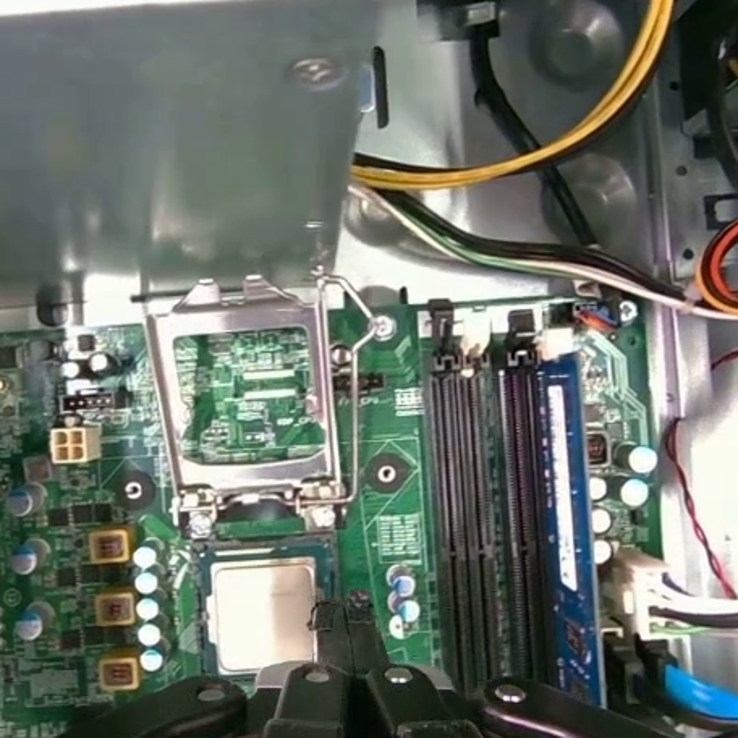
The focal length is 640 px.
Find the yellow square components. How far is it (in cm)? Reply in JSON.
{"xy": [110, 607], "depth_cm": 18.3}
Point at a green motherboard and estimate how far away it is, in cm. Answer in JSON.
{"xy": [400, 465], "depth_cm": 19.0}
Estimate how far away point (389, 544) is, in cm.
19.0
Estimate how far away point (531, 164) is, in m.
0.154
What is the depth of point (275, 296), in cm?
16.4
